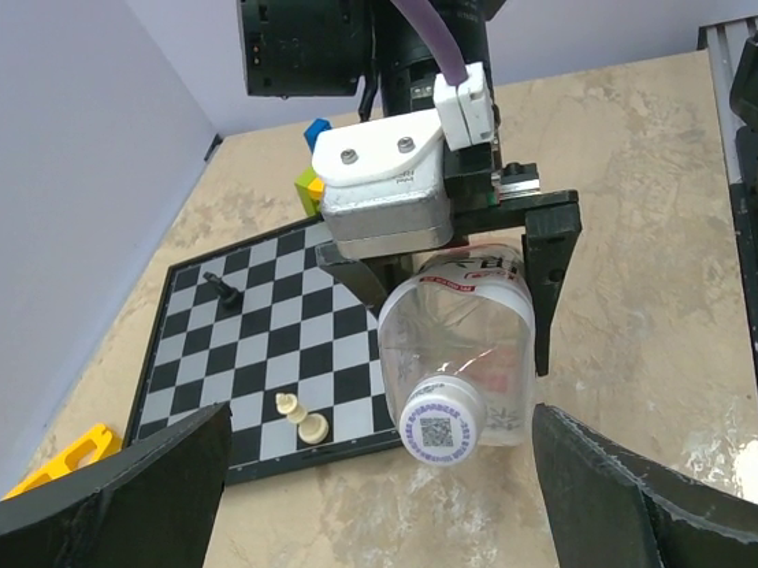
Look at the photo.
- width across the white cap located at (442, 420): 1.1 in.
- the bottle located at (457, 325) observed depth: 9.2 in.
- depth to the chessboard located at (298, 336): 20.8 in.
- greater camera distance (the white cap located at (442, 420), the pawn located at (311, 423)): The pawn.
